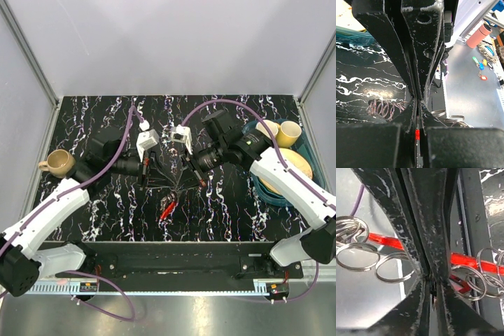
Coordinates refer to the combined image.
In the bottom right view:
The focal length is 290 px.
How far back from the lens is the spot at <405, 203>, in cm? 10.0 cm
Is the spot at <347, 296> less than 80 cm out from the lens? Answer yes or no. yes
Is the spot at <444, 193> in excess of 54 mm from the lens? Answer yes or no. yes
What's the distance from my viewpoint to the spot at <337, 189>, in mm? 611 mm
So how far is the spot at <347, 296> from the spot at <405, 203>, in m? 0.507 m
